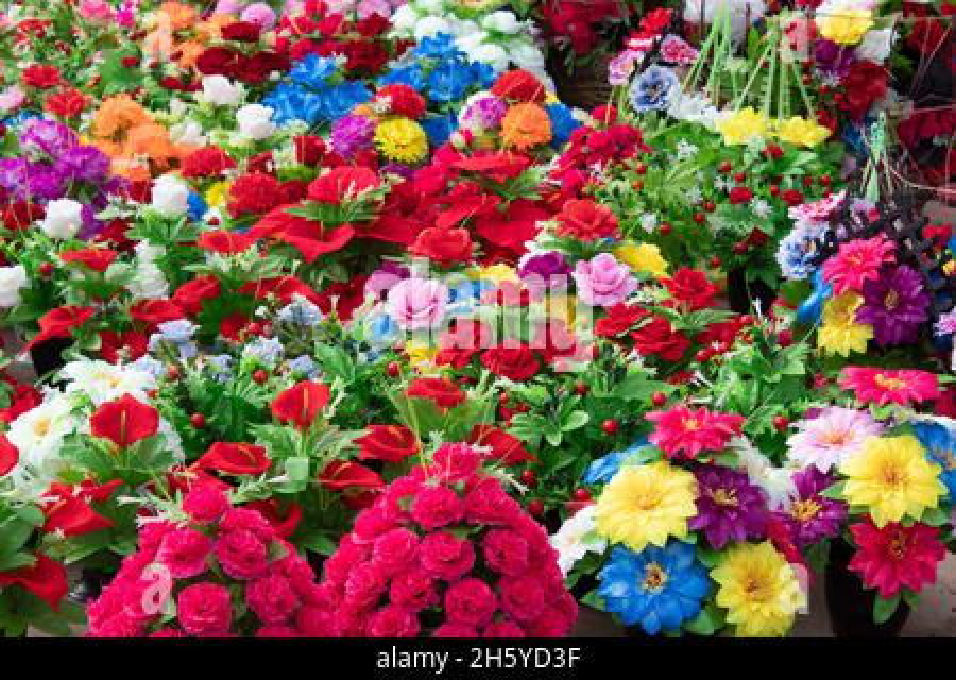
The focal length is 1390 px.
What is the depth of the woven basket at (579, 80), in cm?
441.2
